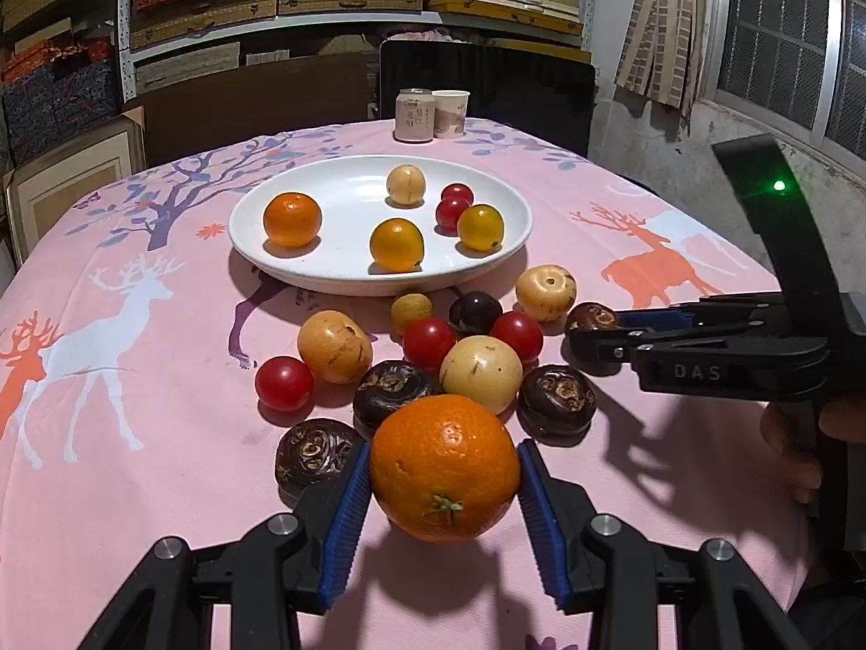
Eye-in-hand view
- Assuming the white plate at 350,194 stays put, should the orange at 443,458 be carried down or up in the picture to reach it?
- Up
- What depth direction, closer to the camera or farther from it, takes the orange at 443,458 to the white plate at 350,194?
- Farther
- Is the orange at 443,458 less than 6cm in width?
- Yes
